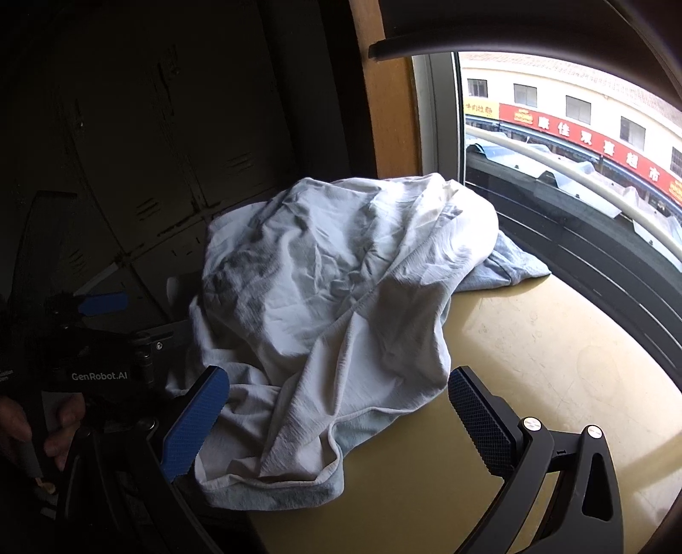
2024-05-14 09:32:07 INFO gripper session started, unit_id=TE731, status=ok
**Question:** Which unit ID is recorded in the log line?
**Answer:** TE731

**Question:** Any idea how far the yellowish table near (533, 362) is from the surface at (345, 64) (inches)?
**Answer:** 20.1

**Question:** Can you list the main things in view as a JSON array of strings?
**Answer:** ["crumpled pale cloth", "yellowish table", "window", "black gripper jaws with blue pads", "red sign with white characters", "dark lockers or cabinets", "a person's fingers"]

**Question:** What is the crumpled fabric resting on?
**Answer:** The crumpled fabric is resting on a yellowish tabletop.

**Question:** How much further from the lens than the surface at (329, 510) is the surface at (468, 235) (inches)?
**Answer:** 4.2

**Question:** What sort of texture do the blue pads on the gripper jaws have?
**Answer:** The blue pads have a fine, bumpy grid-like texture.

